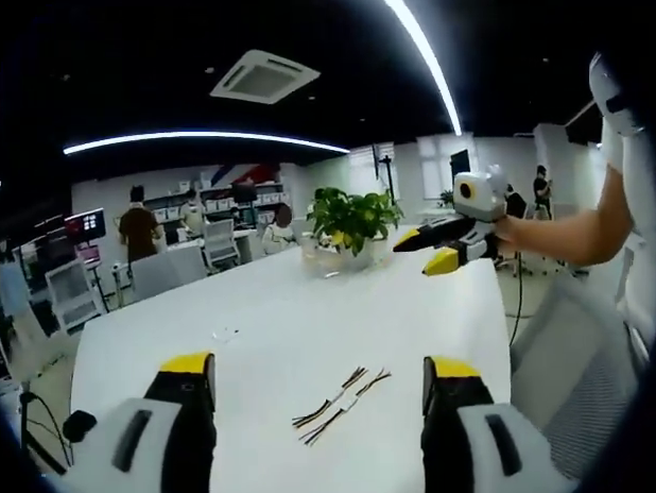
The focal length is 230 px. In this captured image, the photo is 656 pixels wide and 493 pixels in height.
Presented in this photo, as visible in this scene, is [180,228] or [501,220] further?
[180,228]

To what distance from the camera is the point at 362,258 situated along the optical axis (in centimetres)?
86.4

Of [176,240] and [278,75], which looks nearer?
[278,75]

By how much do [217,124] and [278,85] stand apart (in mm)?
1724

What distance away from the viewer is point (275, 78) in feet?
6.547

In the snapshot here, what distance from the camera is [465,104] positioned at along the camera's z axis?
2950 mm

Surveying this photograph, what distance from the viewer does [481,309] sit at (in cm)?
44.7

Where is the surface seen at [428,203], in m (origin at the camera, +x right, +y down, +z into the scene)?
(2.370, -1.027, 4.872)

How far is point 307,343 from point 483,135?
19.176ft

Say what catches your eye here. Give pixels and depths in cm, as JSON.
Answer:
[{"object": "white table", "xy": [273, 329], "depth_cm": 50.1}]

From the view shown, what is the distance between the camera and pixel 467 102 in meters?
2.847

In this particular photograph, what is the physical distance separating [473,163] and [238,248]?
5.259 metres

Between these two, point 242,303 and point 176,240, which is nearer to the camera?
point 242,303

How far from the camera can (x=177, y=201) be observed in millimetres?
4329

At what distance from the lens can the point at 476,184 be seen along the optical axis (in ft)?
0.820

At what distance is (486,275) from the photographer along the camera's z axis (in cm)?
63.0

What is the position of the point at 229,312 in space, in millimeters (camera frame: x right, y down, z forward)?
(-293, 197, 605)

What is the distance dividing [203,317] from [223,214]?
195.59 inches
